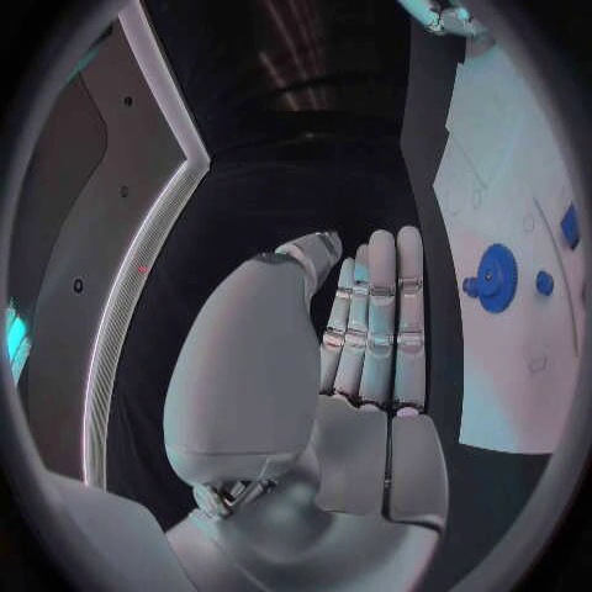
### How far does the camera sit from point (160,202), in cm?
around 114.4 centimeters

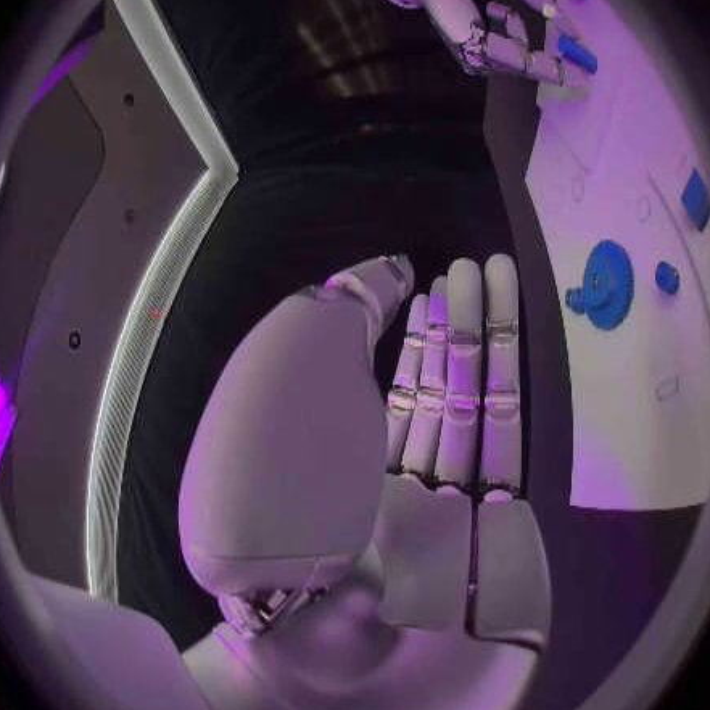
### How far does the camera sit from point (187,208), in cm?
around 118.6 centimeters

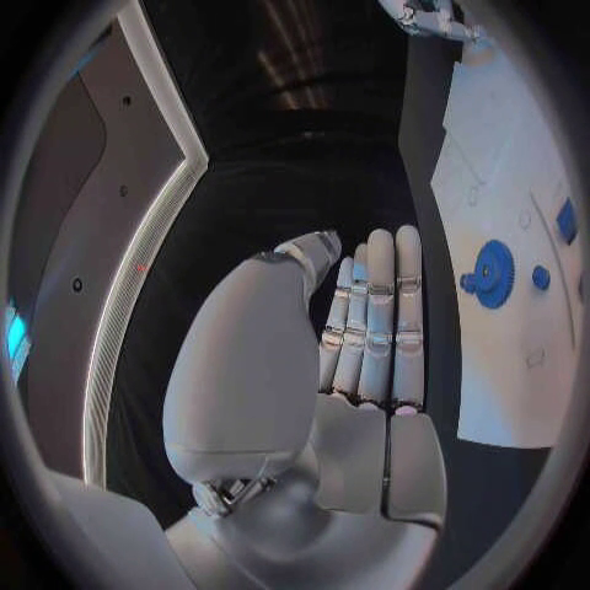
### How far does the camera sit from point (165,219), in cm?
around 116.5 centimeters

